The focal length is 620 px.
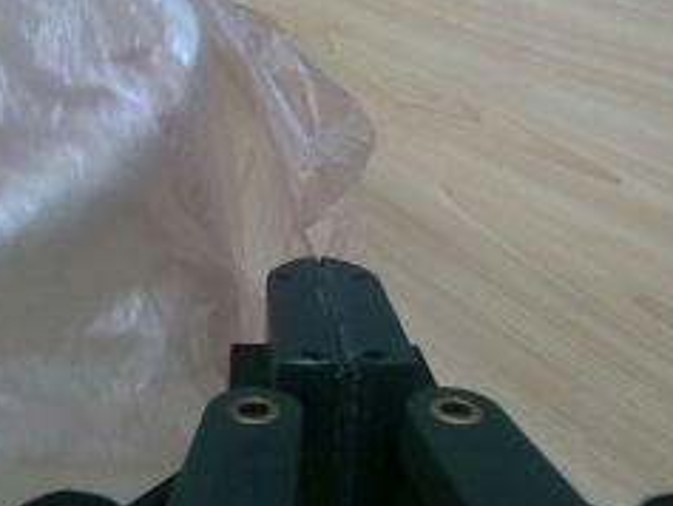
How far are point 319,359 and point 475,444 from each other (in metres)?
0.024

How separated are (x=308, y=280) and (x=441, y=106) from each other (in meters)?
0.243

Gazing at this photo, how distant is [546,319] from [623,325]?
0.027 m

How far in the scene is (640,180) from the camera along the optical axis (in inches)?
11.45

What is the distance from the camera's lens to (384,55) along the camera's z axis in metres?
0.360

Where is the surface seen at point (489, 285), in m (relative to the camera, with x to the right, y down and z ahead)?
(0.061, 0.013, 0.258)

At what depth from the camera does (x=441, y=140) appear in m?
0.313

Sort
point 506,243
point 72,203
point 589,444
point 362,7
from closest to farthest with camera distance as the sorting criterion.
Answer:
point 72,203 → point 589,444 → point 506,243 → point 362,7

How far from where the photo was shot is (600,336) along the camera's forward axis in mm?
241

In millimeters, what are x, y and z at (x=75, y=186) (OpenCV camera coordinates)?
(-74, -19, 166)

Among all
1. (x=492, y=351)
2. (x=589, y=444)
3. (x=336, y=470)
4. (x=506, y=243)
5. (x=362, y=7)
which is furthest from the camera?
(x=362, y=7)

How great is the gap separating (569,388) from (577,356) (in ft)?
0.046

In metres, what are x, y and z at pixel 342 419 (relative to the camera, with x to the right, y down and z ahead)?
(0.001, 0.022, 0.081)

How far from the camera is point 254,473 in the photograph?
0.059m

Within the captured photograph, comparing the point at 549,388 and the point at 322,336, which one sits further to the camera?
the point at 549,388

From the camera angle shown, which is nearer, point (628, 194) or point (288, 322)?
point (288, 322)

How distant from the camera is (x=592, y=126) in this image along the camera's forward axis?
0.315 m

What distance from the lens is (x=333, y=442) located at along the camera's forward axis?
8.1 cm

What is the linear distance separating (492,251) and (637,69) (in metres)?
0.148

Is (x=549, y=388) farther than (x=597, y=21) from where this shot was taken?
No

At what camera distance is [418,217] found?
0.282m

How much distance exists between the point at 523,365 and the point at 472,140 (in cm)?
12.3

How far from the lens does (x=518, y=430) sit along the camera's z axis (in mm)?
69
